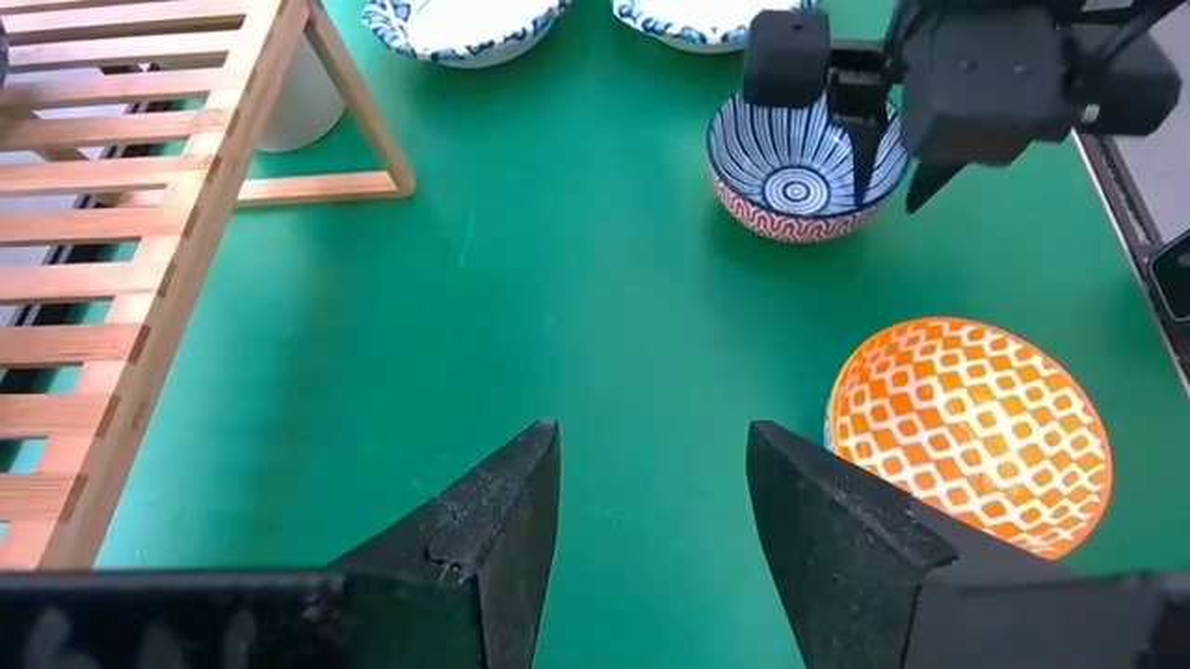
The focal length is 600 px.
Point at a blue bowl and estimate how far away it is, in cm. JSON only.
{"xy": [778, 149], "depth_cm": 40.1}
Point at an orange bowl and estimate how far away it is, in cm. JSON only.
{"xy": [960, 415], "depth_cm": 28.7}
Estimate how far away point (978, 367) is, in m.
0.292
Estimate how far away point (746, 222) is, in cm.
37.1
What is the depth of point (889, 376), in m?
0.302
